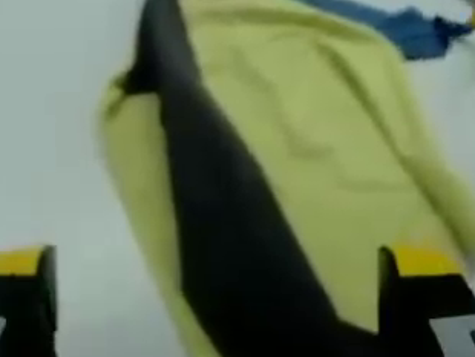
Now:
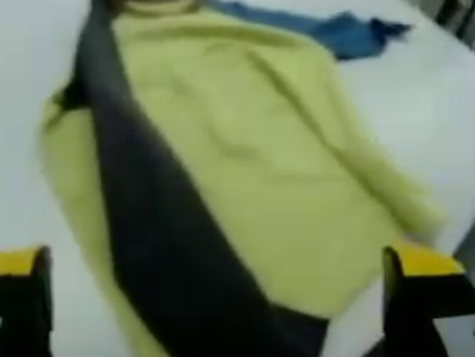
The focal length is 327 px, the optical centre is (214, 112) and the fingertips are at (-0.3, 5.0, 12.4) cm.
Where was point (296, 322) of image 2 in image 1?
[359, 340]
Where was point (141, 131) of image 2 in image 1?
[212, 122]
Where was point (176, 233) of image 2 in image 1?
[249, 237]
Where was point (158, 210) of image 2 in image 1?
[233, 216]
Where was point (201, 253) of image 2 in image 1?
[275, 265]
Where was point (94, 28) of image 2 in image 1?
[159, 4]
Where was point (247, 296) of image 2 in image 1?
[315, 309]
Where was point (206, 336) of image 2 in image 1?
[270, 350]
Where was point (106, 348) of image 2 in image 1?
[161, 352]
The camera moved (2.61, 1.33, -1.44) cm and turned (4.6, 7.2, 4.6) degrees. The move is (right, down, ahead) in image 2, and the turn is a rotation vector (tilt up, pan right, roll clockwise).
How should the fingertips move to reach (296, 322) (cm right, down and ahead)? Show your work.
Same point in image 1: (359, 340)
Lens distortion: too large to triangulate
Depth by eye: about 15.3 cm
Right of the camera: about 4.6 cm
Down from the camera: about 11.9 cm
Offset = (right, down, depth) - fingertips = (4.6, 11.9, 15.3) - (-0.3, 5.0, 12.4) = (4.9, 6.9, 2.9) cm
Would closing now pinch that exact spot? no
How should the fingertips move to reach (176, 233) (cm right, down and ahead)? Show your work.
Same point in image 1: (249, 237)
Lens distortion: too large to triangulate
Depth by eye: about 17.0 cm
Right of the camera: about -2.1 cm
Down from the camera: about 6.7 cm
Offset = (right, down, depth) - fingertips = (-2.1, 6.7, 17.0) - (-0.3, 5.0, 12.4) = (-1.8, 1.7, 4.6) cm
Would closing now pinch that exact spot? no
